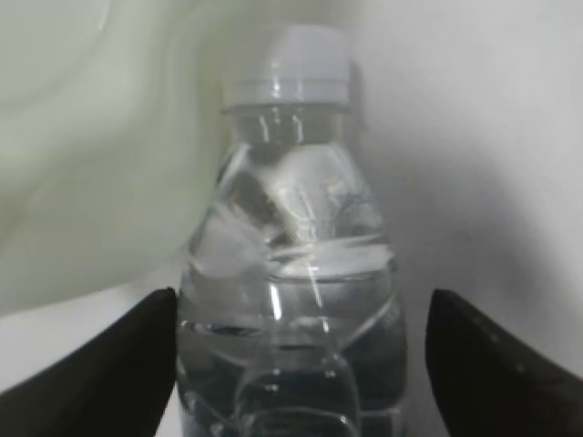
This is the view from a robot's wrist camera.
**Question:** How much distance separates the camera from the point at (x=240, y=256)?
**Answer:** 101 millimeters

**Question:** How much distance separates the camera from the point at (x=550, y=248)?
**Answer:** 143 millimeters

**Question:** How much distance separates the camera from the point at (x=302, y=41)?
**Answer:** 126 millimeters

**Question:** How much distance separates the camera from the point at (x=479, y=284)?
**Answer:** 146 millimeters

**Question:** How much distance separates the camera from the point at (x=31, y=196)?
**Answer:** 146 millimeters

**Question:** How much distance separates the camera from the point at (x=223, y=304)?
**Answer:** 99 millimeters

